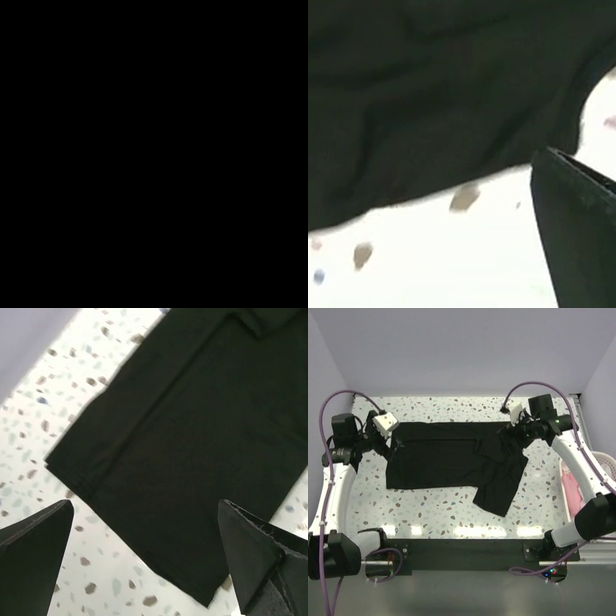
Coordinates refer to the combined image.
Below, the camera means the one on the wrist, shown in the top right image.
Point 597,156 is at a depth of 36cm.
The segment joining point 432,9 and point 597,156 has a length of 13cm.
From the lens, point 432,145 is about 35cm away.
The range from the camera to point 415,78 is 33cm.
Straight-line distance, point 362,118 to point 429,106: 4cm.
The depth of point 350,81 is 33cm.
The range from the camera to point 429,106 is 34cm.
